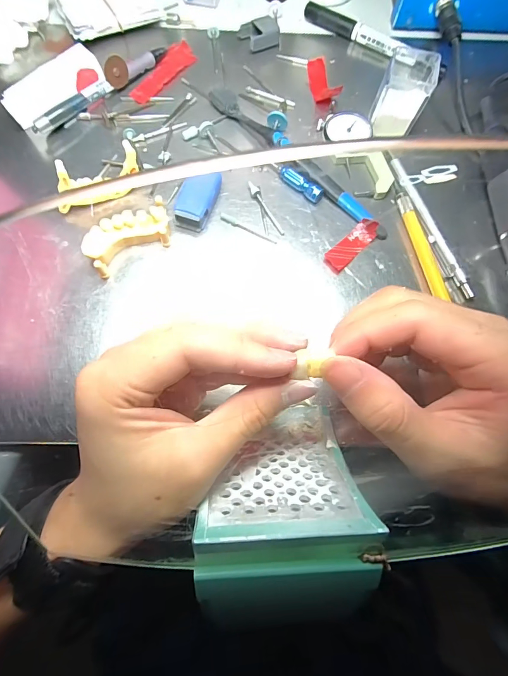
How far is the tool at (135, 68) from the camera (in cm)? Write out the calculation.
Edge pixels: (110, 85), (166, 48)
Actual size parallel to the image plane ≈ 5.6 cm
Size in pixels = √((166 - 110)² + (85 - 48)²) = 67 px
Focal length ≈ 350 px
Depth = focal length × actual size / size in pixels = 350 × 5.6 / 67 = 29.3 cm
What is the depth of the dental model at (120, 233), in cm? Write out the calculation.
Edge pixels: (83, 254), (166, 210)
Actual size parallel to the image plane ≈ 6.5 cm
Size in pixels = √((166 - 83)² + (254 - 210)²) = 94 px
Depth = focal length × actual size / size in pixels = 350 × 6.5 / 94 = 24.2 cm
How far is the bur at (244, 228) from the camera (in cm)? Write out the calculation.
Edge pixels: (220, 214), (275, 244)
Actual size parallel to the image plane ≈ 4.5 cm
Size in pixels = √((275 - 220)² + (244 - 214)²) = 63 px
Depth = focal length × actual size / size in pixels = 350 × 4.5 / 63 = 25.0 cm
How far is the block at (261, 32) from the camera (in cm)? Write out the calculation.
Edge pixels: (238, 37), (278, 25)
Actual size parallel to the image plane ≈ 3.8 cm
Size in pixels = √((278 - 238)² + (37 - 25)²) = 42 px
Depth = focal length × actual size / size in pixels = 350 × 3.8 / 42 = 31.7 cm
